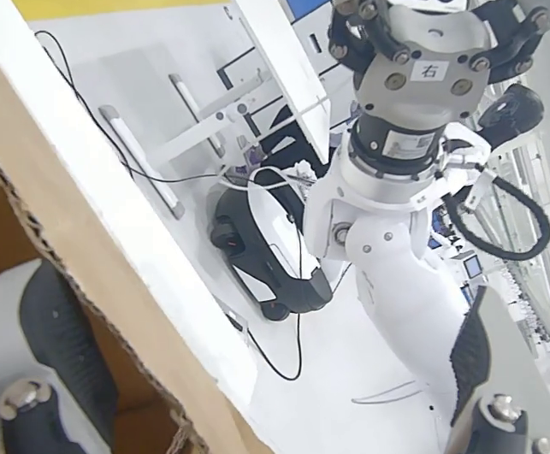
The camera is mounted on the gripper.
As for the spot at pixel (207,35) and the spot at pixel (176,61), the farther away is the spot at pixel (207,35).
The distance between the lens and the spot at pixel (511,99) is 1.69 m.
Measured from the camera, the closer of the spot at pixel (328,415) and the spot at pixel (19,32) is the spot at pixel (19,32).
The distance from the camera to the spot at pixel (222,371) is 0.54 m.
